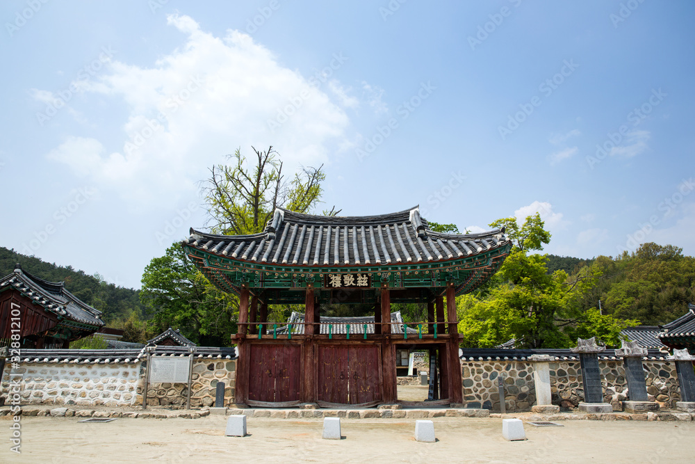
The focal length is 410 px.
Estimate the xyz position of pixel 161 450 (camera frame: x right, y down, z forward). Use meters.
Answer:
(-3.45, 4.05, 7.54)

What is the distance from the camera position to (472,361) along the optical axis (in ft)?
43.9

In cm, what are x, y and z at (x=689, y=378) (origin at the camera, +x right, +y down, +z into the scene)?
(1099, 471, 1305)

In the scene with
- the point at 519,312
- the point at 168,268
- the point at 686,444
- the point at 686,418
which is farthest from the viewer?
the point at 168,268

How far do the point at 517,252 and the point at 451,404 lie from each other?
369 inches

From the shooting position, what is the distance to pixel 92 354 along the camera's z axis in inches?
537

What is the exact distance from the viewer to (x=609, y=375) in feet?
44.1

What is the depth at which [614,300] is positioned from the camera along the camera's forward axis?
61938 millimetres

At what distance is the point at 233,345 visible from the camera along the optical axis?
131ft

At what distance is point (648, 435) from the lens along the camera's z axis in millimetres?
9672

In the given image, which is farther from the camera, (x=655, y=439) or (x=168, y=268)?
(x=168, y=268)

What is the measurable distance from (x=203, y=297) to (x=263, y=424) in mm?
32736

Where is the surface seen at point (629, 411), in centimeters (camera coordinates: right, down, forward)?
(885, 563, 1276)

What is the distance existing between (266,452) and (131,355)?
26.9ft

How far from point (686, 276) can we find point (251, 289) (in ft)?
237

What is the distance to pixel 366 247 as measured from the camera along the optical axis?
573 inches

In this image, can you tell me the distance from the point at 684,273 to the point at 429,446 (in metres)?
73.6

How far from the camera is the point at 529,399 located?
13305 millimetres

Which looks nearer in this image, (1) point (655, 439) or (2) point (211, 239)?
(1) point (655, 439)

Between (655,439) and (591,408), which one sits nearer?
(655,439)

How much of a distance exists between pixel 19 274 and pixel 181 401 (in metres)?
9.74

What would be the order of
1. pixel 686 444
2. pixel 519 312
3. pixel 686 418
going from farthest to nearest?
pixel 519 312 > pixel 686 418 > pixel 686 444

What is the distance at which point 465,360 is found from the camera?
13391 mm
